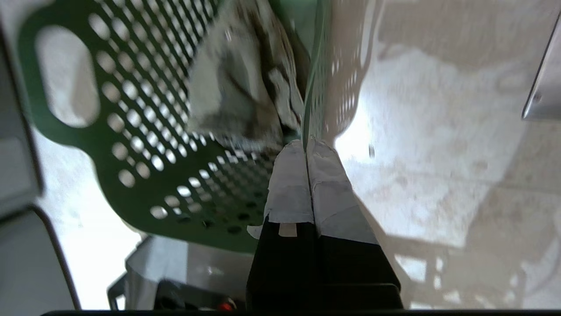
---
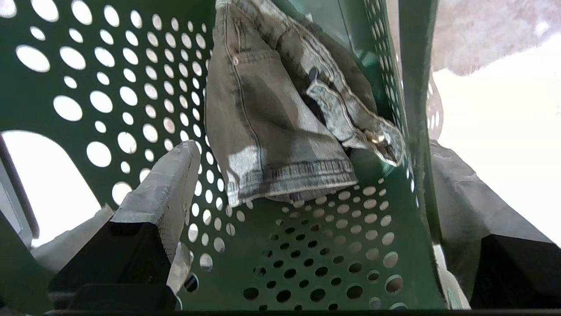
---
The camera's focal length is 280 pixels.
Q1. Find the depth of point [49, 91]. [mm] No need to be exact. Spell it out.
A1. one hundred thirty-six millimetres

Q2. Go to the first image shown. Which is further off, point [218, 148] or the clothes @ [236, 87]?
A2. point [218, 148]

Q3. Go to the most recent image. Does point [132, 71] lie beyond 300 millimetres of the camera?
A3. no

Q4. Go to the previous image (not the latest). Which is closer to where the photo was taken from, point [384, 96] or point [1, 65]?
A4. point [384, 96]

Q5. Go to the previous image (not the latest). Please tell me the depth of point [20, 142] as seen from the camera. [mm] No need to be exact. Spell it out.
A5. eight hundred twenty millimetres

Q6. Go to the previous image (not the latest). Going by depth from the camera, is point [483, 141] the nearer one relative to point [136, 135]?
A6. no

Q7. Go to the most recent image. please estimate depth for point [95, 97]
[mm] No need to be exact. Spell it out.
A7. one hundred fifty-three millimetres

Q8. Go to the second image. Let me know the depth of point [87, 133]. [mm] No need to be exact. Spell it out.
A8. one hundred forty-nine millimetres

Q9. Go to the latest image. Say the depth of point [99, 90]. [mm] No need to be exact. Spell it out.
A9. one hundred fifty-five millimetres

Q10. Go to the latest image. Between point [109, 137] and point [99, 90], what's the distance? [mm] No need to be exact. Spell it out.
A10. twenty-six millimetres

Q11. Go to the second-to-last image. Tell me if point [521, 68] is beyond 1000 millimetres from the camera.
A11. no

